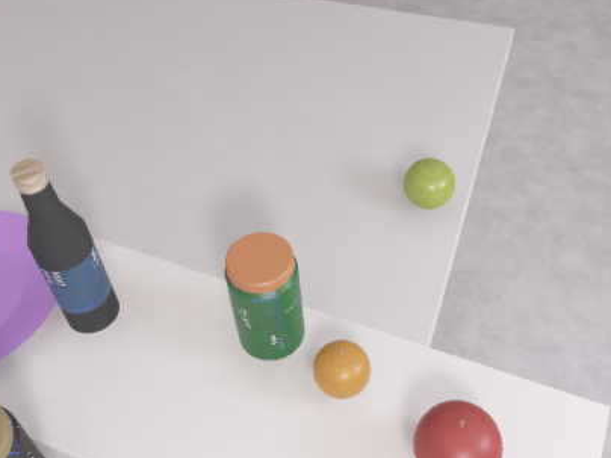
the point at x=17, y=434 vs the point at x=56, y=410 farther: point at x=56, y=410
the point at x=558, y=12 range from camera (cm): 232.9
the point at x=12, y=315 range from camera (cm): 87.5
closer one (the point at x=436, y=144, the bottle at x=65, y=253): bottle at x=65, y=253
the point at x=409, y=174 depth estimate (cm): 92.1
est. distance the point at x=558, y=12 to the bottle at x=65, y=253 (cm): 200.8
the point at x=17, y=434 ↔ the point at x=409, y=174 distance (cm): 51.6
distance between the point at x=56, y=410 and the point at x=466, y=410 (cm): 42.0
